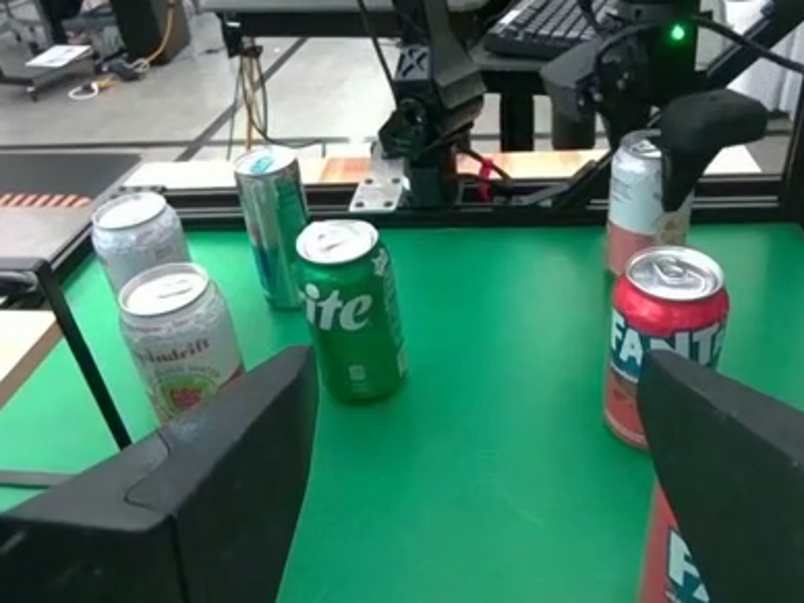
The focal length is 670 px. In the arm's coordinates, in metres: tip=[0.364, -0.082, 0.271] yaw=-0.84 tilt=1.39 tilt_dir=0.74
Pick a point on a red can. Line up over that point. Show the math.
Red can: at (672, 303)
Going straight down, the gripper lands: below the picture
Error right in the picture ~ 0.124 m
Error up in the picture ~ 0.223 m
Picture right, in the arm's axes = (cos(yaw), sin(yaw)) = (cos(-0.84), sin(-0.84)) = (0.667, -0.745)
Picture up, in the arm's axes = (-sin(yaw), cos(yaw)) = (0.745, 0.667)
Move = error right * picture right + error up * picture up = 0.124 * (0.667, -0.745) + 0.223 * (0.745, 0.667) = (0.249, 0.056) m
Target = tip + move = (0.364, -0.082) + (0.249, 0.056) = (0.613, -0.026) m
Distance to move = sqrt(0.249**2 + 0.056**2) = 0.255 m
Already lined up (within 0.02 m)? 0.255 >= 0.02, so no
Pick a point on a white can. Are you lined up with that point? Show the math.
White can: at (179, 334)
Going straight down, the gripper lands: below the picture
Error right in the picture ~ -0.163 m
Error up in the picture ~ 0.242 m
Picture right, in the arm's axes = (cos(yaw), sin(yaw)) = (cos(-0.84), sin(-0.84)) = (0.667, -0.745)
Picture up, in the arm's axes = (-sin(yaw), cos(yaw)) = (0.745, 0.667)
Move = error right * picture right + error up * picture up = -0.163 * (0.667, -0.745) + 0.242 * (0.745, 0.667) = (0.072, 0.283) m
Target = tip + move = (0.364, -0.082) + (0.072, 0.283) = (0.436, 0.201) m
Distance to move = sqrt(0.072**2 + 0.283**2) = 0.292 m
Lined up (within 0.02 m)? 0.292 >= 0.02, so no
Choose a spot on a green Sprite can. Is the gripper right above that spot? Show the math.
Green Sprite can: at (345, 272)
Going straight down, the gripper lands: below the picture
Error right in the picture ~ -0.064 m
Error up in the picture ~ 0.282 m
Picture right, in the arm's axes = (cos(yaw), sin(yaw)) = (cos(-0.84), sin(-0.84)) = (0.667, -0.745)
Picture up, in the arm's axes = (-sin(yaw), cos(yaw)) = (0.745, 0.667)
Move = error right * picture right + error up * picture up = -0.064 * (0.667, -0.745) + 0.282 * (0.745, 0.667) = (0.167, 0.236) m
Target = tip + move = (0.364, -0.082) + (0.167, 0.236) = (0.531, 0.154) m
Distance to move = sqrt(0.167**2 + 0.236**2) = 0.289 m
Lined up (within 0.02 m)? 0.289 >= 0.02, so no
